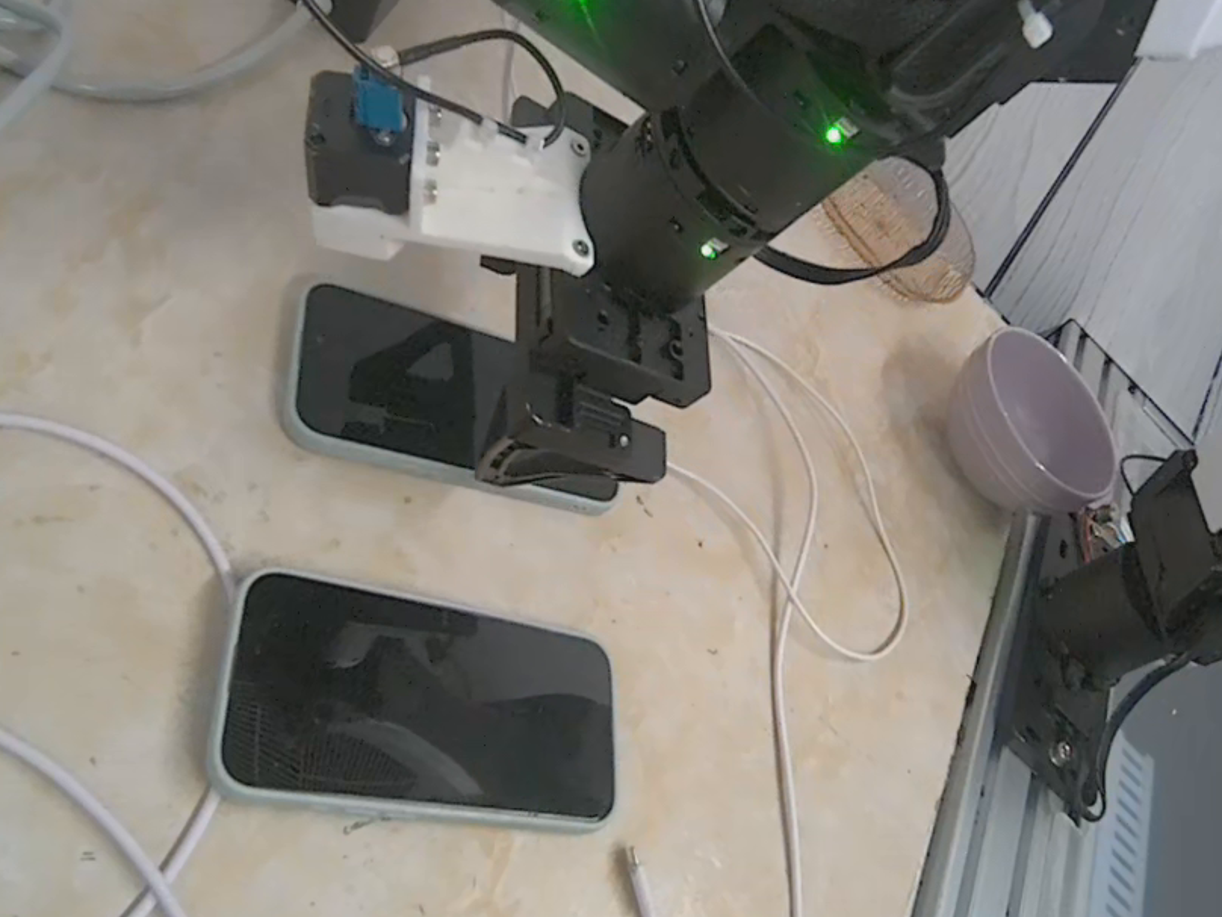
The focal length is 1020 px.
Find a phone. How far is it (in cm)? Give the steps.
Location: (398, 702)
Edges: (223, 676), (614, 740)
Size in the image = sqrt((614 - 223)**2 + (740 - 676)**2) = 396 px
Physical size ~ 14.5 cm
Depth = focal length * physical size / size in the image = 1020 * 14.5 / 396 = 37.3 cm
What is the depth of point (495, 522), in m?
0.417
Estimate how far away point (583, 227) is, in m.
0.338
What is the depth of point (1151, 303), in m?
0.804
